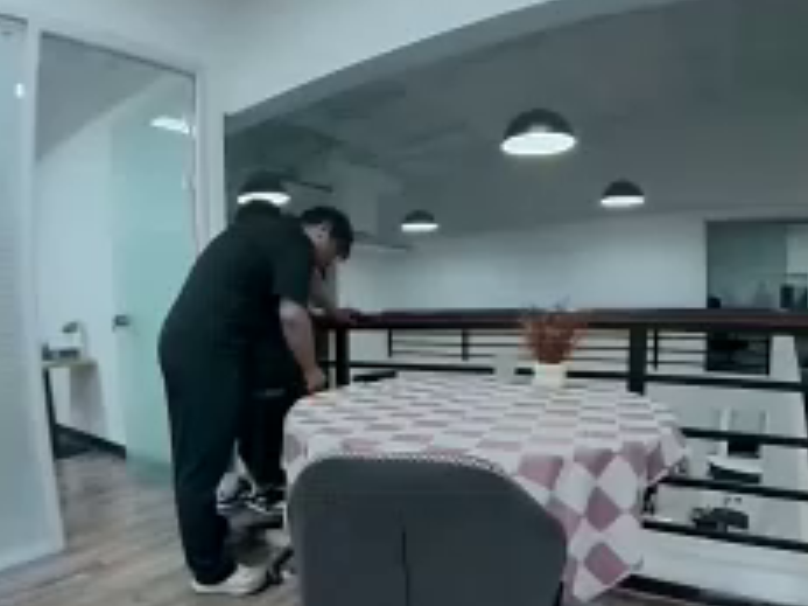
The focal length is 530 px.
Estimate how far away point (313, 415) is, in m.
1.33
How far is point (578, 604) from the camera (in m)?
1.64
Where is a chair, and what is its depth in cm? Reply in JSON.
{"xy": [428, 548], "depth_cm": 70.9}
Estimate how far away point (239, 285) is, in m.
1.83
